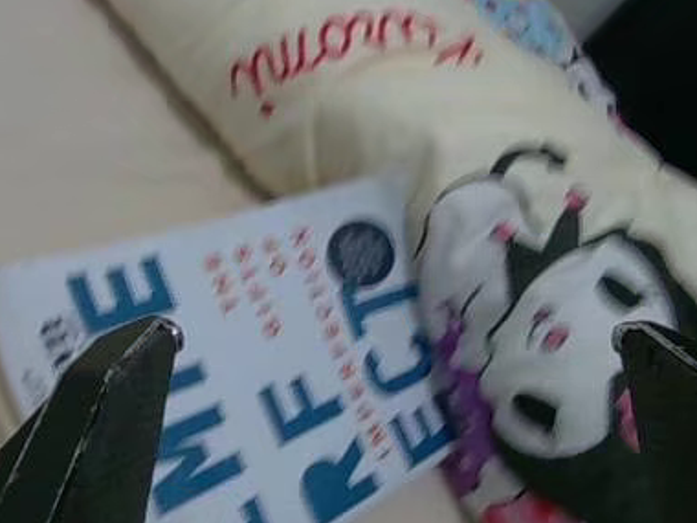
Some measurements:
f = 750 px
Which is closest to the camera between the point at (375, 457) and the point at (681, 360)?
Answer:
Should be the point at (681, 360).
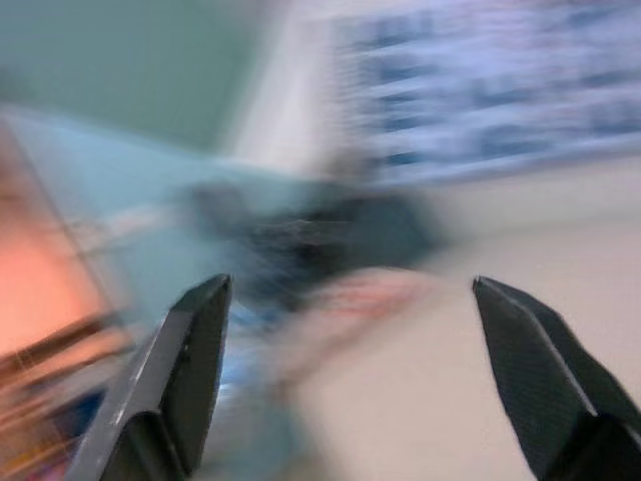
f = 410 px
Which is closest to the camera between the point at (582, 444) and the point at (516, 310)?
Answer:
Should be the point at (582, 444).
